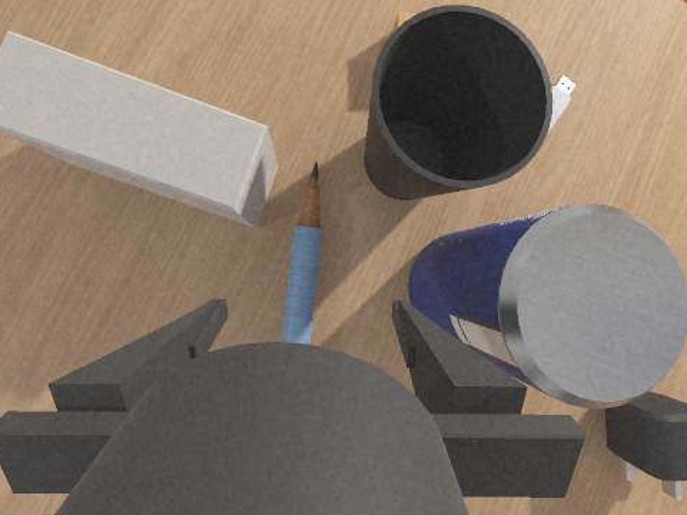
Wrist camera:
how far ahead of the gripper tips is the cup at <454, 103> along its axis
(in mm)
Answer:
95 mm.
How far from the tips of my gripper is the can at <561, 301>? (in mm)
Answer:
91 mm.
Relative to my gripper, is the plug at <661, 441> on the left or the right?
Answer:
Right.
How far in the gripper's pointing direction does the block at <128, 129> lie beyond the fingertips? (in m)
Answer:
0.038 m.
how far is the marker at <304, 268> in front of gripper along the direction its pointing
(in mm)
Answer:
66 mm.
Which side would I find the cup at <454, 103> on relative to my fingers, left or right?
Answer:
Right.
